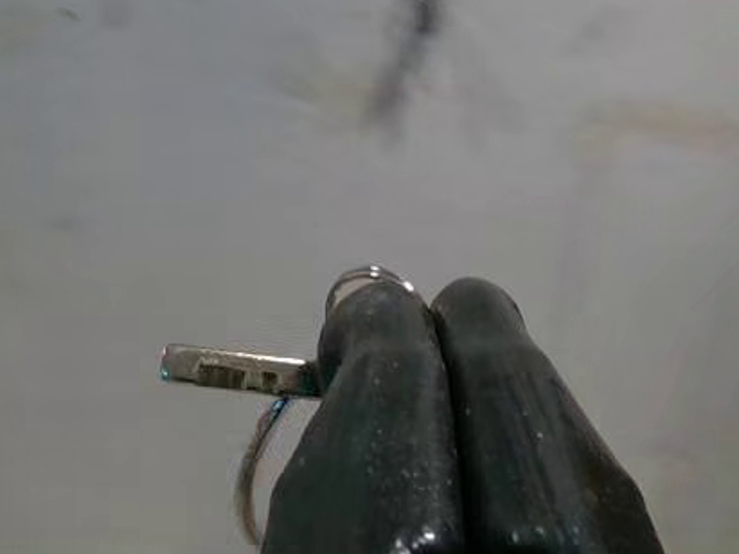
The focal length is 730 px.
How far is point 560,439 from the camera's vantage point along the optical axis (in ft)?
0.21

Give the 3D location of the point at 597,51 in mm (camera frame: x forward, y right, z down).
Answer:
(600, 188, -187)

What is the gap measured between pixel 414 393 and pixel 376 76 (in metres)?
0.56

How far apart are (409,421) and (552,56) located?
0.59 m

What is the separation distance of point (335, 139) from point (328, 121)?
1.6 cm

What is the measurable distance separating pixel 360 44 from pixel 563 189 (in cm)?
21.9

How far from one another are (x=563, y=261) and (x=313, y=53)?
29.3 cm

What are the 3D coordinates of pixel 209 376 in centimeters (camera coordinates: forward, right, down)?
(10.6, -2.4, 1.5)

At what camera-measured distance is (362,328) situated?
0.271 ft

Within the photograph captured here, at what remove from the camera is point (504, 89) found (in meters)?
0.61

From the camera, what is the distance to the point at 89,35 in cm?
58.1

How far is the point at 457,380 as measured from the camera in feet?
0.25

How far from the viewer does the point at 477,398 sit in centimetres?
7.0

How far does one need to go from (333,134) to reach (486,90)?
0.439 feet

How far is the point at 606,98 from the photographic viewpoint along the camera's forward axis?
0.61 metres

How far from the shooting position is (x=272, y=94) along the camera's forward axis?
1.989 ft

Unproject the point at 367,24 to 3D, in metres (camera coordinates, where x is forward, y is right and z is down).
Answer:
(0.588, -0.002, -0.205)

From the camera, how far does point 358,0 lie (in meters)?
0.58
